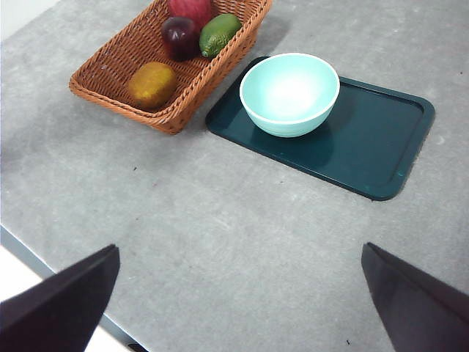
In the plane perpendicular to the gripper's axis, the tool must move to align with the golden fruit by 12 cm to the left and 2 cm up.
The lateral offset of the flat dark tray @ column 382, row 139 from the gripper fingertips is 17 cm to the right.
Reaching the teal bowl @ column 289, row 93 means the fingers travel 7 cm to the right, 1 cm up and 36 cm forward.
Measured along the approach axis, the fingertips are short of the golden fruit by 36 cm.
Counting only the direction the gripper points, the flat dark tray is ahead of the jaw tips by 29 cm.
